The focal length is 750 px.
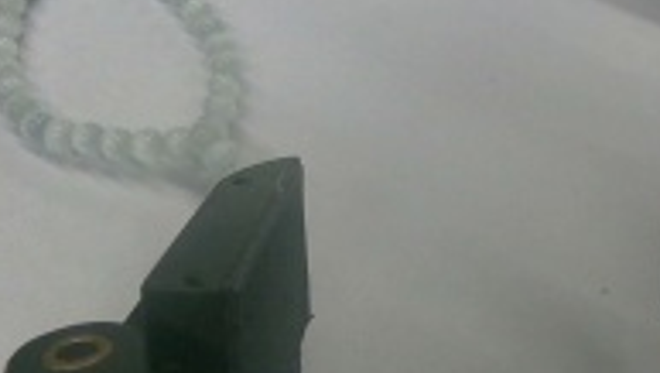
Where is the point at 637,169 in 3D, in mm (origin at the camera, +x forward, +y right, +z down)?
(132, 57, -3)

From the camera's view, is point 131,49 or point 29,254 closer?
point 29,254

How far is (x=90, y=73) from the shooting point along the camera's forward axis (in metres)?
0.153

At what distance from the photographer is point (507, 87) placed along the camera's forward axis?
144 millimetres

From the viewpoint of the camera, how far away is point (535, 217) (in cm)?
12.8

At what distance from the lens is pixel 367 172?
0.445ft

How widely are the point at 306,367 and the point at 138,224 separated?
1.57 inches

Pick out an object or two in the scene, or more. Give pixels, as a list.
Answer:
- bracelet (114, 59)

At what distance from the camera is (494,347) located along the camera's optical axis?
11.6cm

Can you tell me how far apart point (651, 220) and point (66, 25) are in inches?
4.76

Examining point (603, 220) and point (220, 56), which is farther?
point (220, 56)

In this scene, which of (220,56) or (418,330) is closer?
(418,330)

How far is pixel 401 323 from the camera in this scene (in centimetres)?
12.0

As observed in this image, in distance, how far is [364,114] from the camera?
14.3cm

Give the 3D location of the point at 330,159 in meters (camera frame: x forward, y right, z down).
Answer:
(0.138, 0.001, -0.005)

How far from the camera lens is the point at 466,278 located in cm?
12.3

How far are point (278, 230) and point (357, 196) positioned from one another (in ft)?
0.153

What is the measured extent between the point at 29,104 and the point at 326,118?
0.055 meters
